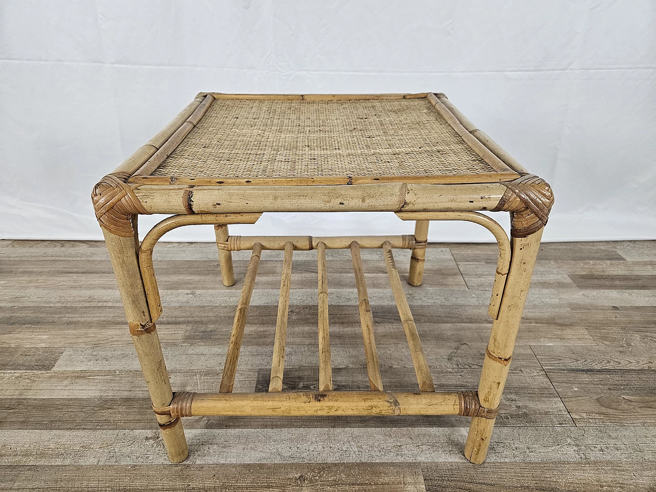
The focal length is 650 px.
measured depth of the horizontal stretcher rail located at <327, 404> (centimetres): 85
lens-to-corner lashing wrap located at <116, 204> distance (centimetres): 72
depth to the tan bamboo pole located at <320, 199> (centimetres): 74
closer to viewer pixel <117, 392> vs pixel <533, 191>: pixel <533, 191>
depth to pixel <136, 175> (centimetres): 76
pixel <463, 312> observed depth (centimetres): 121
